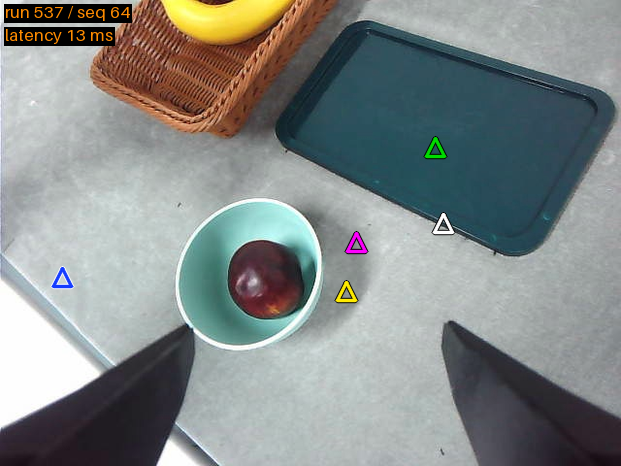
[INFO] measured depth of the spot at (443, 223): 358 millimeters
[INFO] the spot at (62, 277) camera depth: 450 millimeters
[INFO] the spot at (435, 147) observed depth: 387 millimeters
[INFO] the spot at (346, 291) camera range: 365 millimeters
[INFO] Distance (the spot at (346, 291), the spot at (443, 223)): 97 millimeters
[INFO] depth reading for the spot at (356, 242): 379 millimeters
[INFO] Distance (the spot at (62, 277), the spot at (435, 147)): 389 millimeters
